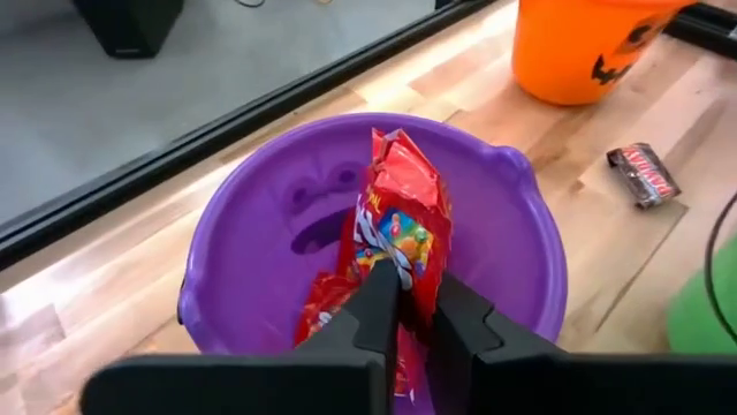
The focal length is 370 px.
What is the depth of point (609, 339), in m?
0.270
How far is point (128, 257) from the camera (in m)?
0.318
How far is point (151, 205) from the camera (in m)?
0.349
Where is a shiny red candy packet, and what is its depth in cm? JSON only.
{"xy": [402, 213], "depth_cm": 9.5}
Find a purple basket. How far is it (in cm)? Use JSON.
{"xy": [248, 219], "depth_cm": 20.0}
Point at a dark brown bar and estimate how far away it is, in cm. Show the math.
Position in the image: (644, 173)
Edge pixels: (624, 146), (661, 202)
Apparent size = sqrt((661 - 624)^2 + (202 - 146)^2) = 67 px
Actual size ≈ 6.2 cm
Depth = focal length * actual size / apparent size = 370 * 6.2 / 67 = 34.2 cm
